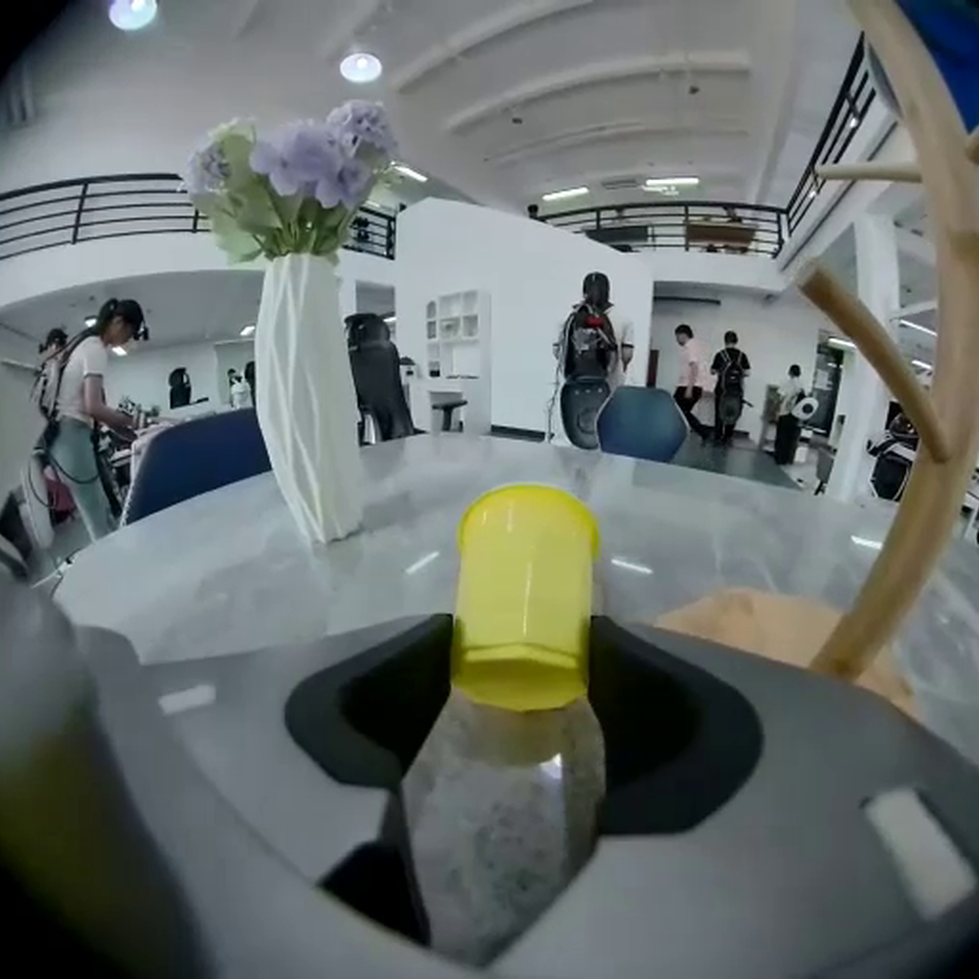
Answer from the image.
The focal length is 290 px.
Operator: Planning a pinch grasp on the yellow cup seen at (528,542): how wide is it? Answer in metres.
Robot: about 0.048 m
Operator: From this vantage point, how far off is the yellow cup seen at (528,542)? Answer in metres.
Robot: about 0.106 m
